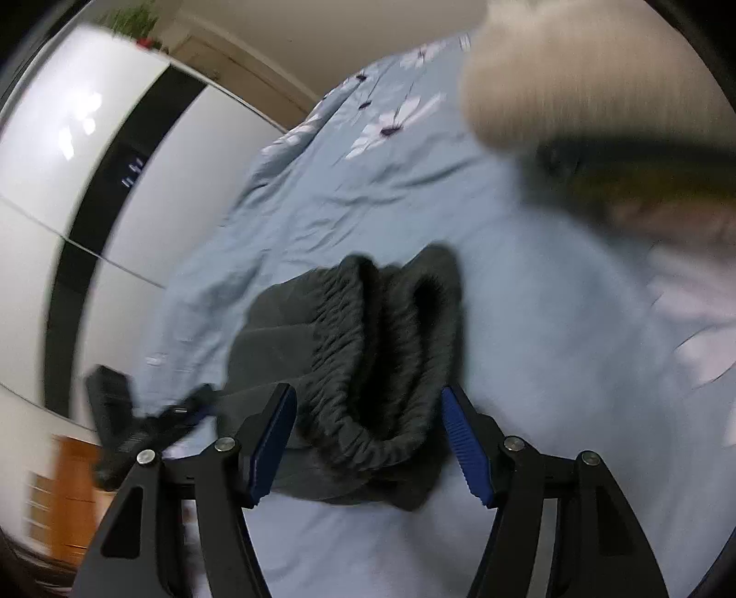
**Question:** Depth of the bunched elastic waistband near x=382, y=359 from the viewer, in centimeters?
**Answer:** 14.3 centimeters.

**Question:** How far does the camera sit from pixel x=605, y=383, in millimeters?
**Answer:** 106 millimeters.

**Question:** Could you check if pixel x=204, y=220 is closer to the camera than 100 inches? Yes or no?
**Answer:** Yes.

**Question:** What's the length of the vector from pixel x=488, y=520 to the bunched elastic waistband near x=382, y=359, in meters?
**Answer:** 0.102 meters.

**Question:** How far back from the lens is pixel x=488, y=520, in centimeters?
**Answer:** 10.2 centimeters.

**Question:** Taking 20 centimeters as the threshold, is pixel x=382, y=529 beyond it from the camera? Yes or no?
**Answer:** No.

